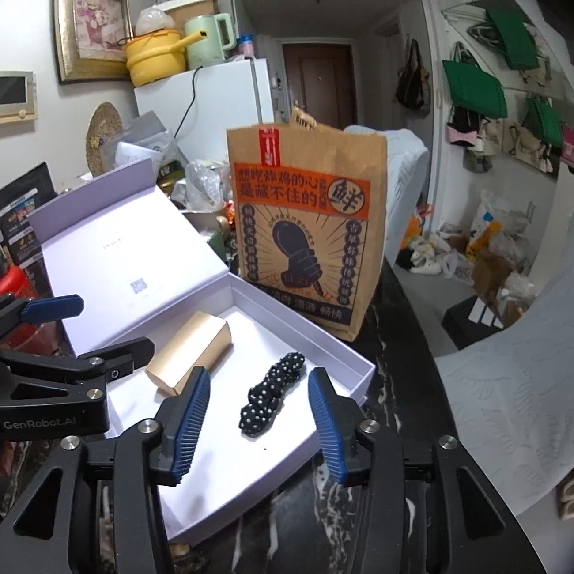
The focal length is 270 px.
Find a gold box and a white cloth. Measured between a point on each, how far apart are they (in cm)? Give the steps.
Gold box: pixel (204, 337), depth ≈ 29.0 cm
White cloth: pixel (408, 156), depth ≈ 38.5 cm
Gap in the image plane ≈ 44.4 cm
Depth gap = 38.5 - 29.0 = 9.5 cm
Total distance = sqrt(gap in the image plane^2 + depth gap^2) = sqrt(44.4^2 + 9.5^2) = 45.4 cm
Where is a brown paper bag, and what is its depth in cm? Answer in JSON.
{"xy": [309, 192], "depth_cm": 23.2}
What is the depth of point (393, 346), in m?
0.300
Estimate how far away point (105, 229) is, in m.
0.351
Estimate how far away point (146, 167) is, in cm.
38.1
